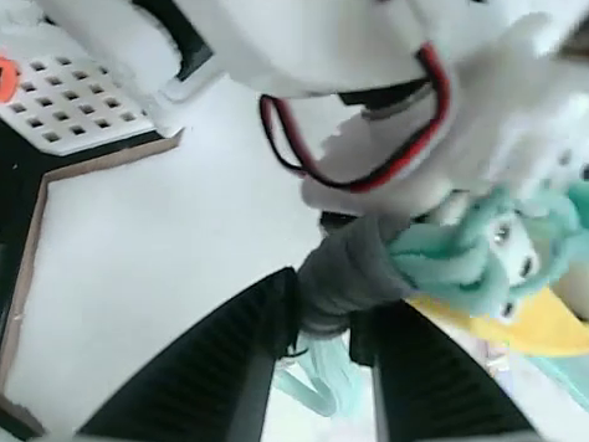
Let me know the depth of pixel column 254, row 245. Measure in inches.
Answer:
I'd estimate 11.4 inches.
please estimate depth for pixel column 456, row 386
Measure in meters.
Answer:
0.095 meters from the camera.
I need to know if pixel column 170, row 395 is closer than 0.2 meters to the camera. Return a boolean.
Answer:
True
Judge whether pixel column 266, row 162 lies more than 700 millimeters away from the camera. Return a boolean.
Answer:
False
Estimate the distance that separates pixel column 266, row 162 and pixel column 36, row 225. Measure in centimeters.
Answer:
They're about 10.9 centimeters apart.
